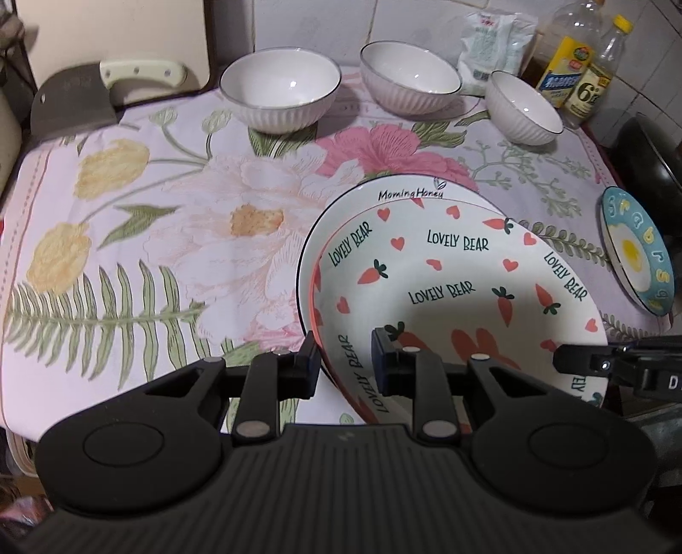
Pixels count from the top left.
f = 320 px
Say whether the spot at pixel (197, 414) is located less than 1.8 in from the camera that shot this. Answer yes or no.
no
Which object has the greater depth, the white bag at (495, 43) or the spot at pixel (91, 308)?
the white bag at (495, 43)
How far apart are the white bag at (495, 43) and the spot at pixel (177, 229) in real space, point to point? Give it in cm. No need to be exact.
about 44 cm
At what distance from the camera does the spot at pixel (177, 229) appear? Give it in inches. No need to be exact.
about 10 in
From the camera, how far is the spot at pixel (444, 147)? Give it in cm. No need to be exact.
about 33 cm
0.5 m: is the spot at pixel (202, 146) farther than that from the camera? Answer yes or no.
no
